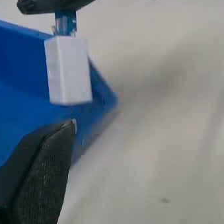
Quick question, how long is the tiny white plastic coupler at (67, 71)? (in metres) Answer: 0.037 m
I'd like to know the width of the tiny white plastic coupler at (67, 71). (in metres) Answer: 0.022 m
